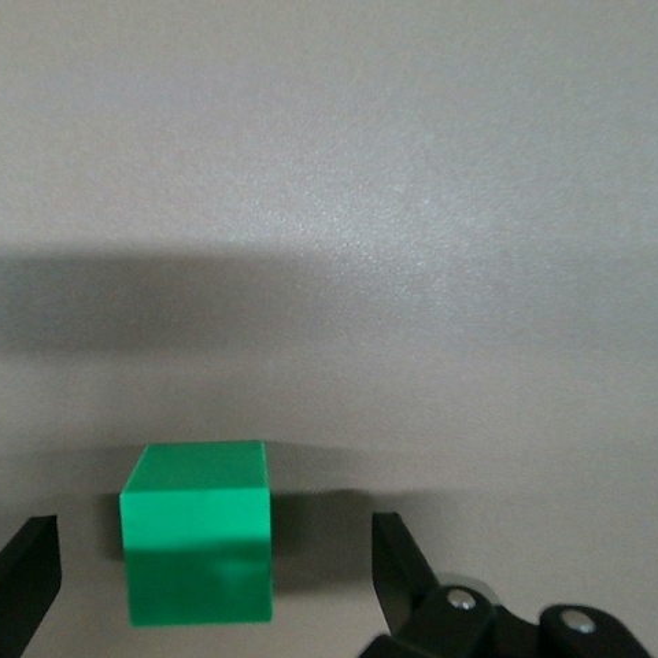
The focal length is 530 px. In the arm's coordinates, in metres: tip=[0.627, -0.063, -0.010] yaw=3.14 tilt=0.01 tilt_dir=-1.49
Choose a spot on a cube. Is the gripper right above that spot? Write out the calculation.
Cube: at (196, 547)
Where the gripper would land: (216, 524)
Offset right in the picture ≈ -0.002 m
Offset up in the picture ≈ 0.014 m, after correcting for the viewing angle (in raw pixels, the point is below the landing spot)
Picture right, in the arm's axes = (cos(yaw), sin(yaw)) = (cos(3.14), sin(3.14)) = (-1.000, 0.002)
Picture up, in the arm's axes = (-sin(yaw), cos(yaw)) = (-0.002, -1.000)
Move = offset right × picture right + offset up × picture up = -0.002 × (-1.000, 0.002) + 0.014 × (-0.002, -1.000) = (0.002, -0.014) m
New position = tip + move = (0.627, -0.063) + (0.002, -0.014) = (0.629, -0.077) m
Distance to move = √(0.002² + (-0.014)²) = 0.014 m
Lined up (within 0.02 m)? 0.014 < 0.02, so yes
